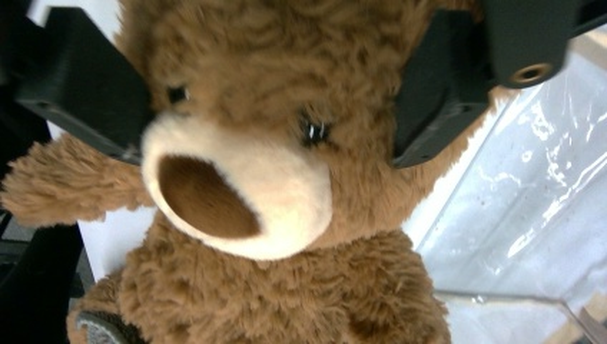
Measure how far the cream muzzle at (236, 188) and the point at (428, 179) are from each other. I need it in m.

Roughly 0.066 meters.

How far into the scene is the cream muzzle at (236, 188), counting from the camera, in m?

Roughly 0.090 meters.

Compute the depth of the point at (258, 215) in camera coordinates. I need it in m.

Roughly 0.095 meters.

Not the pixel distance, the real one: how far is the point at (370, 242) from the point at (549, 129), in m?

Roughly 0.149 meters.

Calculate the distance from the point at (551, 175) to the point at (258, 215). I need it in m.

Roughly 0.242 meters.

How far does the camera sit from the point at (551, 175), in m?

Roughly 0.231 meters.

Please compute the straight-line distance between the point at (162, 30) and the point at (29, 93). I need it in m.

Roughly 0.036 meters.

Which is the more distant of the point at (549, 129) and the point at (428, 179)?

The point at (549, 129).

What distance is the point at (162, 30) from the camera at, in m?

Roughly 0.086 meters.

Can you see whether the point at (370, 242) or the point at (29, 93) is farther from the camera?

The point at (370, 242).

